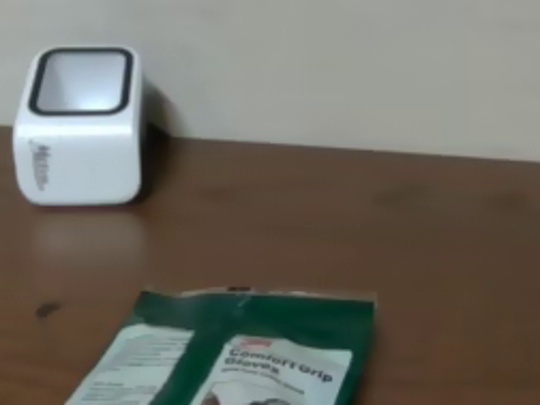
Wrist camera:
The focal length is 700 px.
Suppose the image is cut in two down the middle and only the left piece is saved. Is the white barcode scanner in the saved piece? Yes.
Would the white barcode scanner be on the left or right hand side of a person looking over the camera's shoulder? Left.
